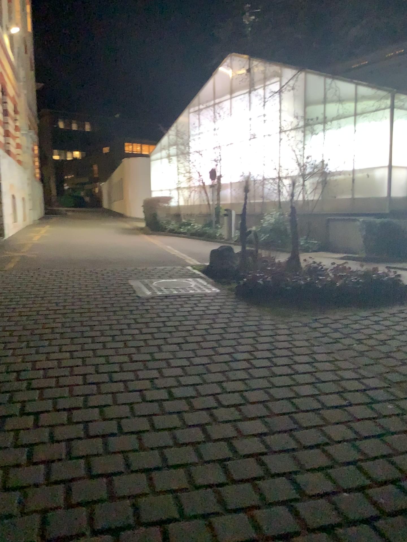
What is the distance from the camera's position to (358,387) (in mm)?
3348

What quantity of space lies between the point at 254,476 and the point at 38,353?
2409 millimetres

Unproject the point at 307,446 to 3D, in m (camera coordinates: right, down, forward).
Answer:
(0.60, 1.04, 2.56)

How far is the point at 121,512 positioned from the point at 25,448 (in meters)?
0.79

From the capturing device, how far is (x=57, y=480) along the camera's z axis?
2211 millimetres

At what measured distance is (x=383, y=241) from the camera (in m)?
4.66

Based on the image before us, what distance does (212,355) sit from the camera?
4.01 metres

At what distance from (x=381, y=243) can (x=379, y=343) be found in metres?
1.06

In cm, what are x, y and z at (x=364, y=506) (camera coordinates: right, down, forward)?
(75, 112, 209)

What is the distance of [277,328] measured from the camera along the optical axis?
15.9ft

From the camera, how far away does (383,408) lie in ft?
9.91

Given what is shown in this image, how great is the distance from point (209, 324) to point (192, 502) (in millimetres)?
2922

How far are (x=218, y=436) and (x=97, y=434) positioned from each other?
0.71 metres

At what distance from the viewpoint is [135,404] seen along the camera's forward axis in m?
3.04

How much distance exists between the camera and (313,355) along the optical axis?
4016mm

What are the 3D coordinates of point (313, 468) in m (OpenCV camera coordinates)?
(0.59, 1.07, 2.37)

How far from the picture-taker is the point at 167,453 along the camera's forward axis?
2.47m
